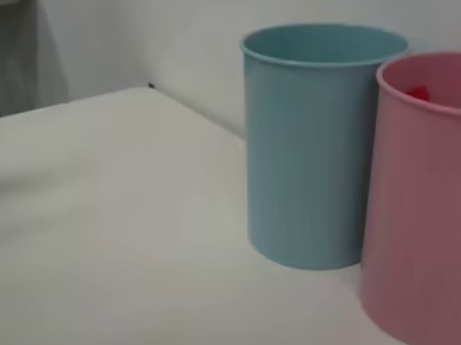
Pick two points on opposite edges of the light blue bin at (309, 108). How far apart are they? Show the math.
Actual span ≈ 26.5 cm
Edges: (324, 24), (324, 268)
Span in the image = 268 - 24 = 244 px
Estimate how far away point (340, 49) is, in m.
0.599
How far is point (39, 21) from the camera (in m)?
1.682
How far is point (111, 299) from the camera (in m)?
0.563
